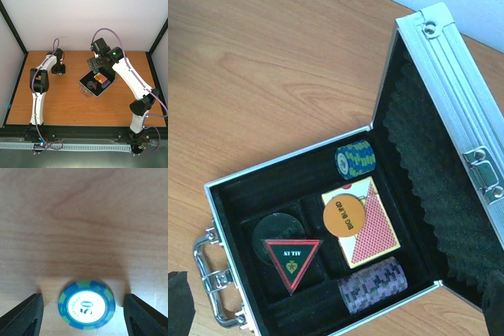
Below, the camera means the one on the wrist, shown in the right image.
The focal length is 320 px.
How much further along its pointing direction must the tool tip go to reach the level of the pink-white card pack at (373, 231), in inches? 9.2 inches
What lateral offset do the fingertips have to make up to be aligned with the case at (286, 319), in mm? Left 59 millimetres
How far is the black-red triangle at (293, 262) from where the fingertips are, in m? 0.271 metres
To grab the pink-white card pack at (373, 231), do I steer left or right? Right
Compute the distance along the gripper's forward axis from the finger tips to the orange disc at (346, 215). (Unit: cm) 23.6 centimetres
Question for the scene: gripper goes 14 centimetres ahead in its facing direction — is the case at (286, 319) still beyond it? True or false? True
